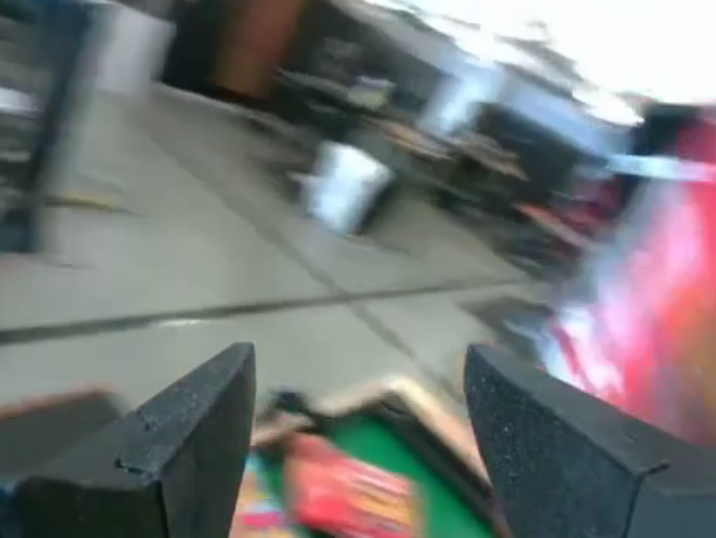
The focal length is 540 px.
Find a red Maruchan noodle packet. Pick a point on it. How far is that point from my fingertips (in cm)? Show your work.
Where the fingertips would meet: at (362, 366), depth ≈ 11.0 cm
Red Maruchan noodle packet: at (353, 500), depth ≈ 52.3 cm
Ahead = object depth - fingertip depth = 52.3 - 11.0 = 41.3 cm
Right of the fingertips ≈ 3.0 cm
Down from the fingertips ≈ 20.5 cm
Distance = sqrt(ahead^2 + right^2 + down^2) = sqrt(41.3^2 + 3.0^2 + 20.5^2) = 46.2 cm
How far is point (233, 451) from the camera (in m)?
0.09
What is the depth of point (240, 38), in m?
5.29
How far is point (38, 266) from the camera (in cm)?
214.1
